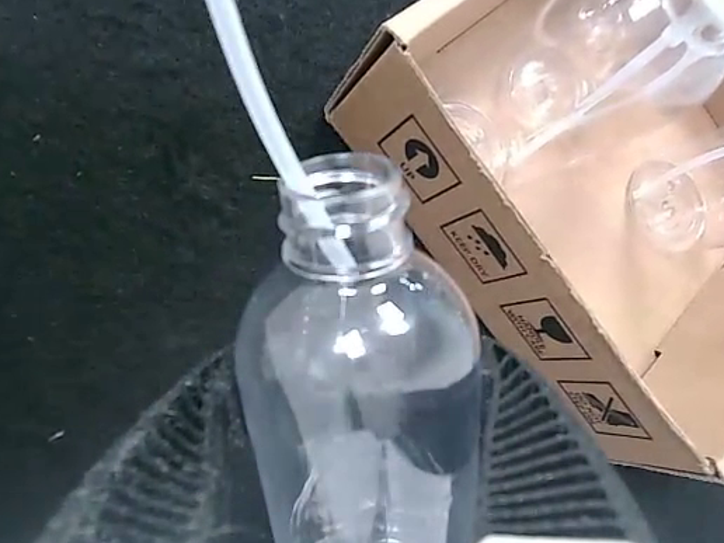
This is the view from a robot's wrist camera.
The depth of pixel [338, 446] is 110 mm.
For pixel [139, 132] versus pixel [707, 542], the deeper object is pixel [707, 542].
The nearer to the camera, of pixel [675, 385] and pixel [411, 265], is pixel [411, 265].
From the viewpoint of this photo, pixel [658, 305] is 256 mm away.
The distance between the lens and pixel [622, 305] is 248 mm.
